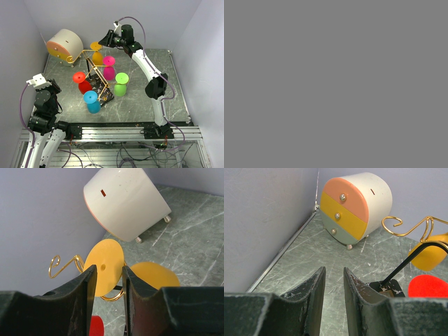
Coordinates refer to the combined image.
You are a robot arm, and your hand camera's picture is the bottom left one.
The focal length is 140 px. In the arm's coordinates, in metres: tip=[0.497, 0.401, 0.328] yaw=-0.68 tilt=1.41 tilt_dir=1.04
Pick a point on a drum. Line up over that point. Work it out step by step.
Drum: pixel (126, 203)
Spot straight below the gripper: (120, 270)
Offset right in the image: about -0.053 m, after correcting for the viewing angle (in raw pixels, the point is right of the landing spot)
Offset up in the image: about 0.212 m
Image right, in the arm's axes = (cos(yaw), sin(yaw)) = (cos(-0.68), sin(-0.68)) = (0.778, -0.629)
Image up, in the arm's axes = (-sin(yaw), cos(yaw)) = (0.629, 0.778)
Move = offset right * image right + offset up * image up = -0.053 * (0.778, -0.629) + 0.212 * (0.629, 0.778) = (0.092, 0.198) m
Goal = tip + move = (0.497, 0.401) + (0.092, 0.198) = (0.589, 0.599) m
Length of the move = sqrt(0.092^2 + 0.198^2) = 0.218 m
Lined up to begin with (within 0.02 m)? 0.218 >= 0.02, so no
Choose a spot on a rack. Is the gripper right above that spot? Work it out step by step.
Rack: pixel (64, 267)
Spot straight below the gripper: (120, 270)
Offset right in the image: about -0.152 m
Offset up in the image: about 0.043 m
Image right, in the arm's axes = (cos(yaw), sin(yaw)) = (cos(-0.68), sin(-0.68)) = (0.778, -0.629)
Image up, in the arm's axes = (-sin(yaw), cos(yaw)) = (0.629, 0.778)
Move = offset right * image right + offset up * image up = -0.152 * (0.778, -0.629) + 0.043 * (0.629, 0.778) = (-0.091, 0.129) m
Goal = tip + move = (0.497, 0.401) + (-0.091, 0.129) = (0.406, 0.530) m
Length of the move = sqrt((-0.091)^2 + 0.129^2) = 0.158 m
Lined up (within 0.02 m)? 0.158 >= 0.02, so no
